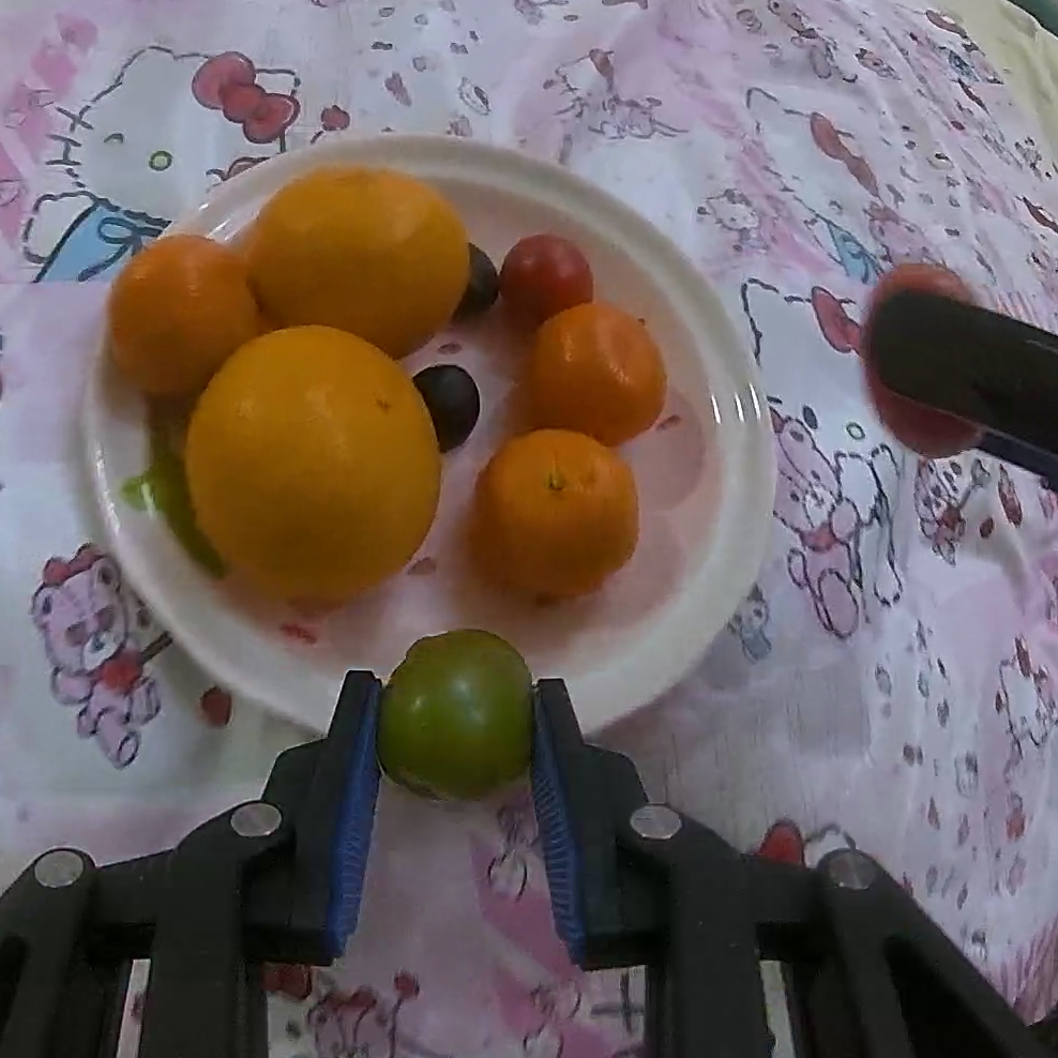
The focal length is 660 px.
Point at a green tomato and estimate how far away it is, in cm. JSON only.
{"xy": [456, 728], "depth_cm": 10.5}
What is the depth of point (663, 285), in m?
0.21
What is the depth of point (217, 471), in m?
0.13
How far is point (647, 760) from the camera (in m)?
0.17
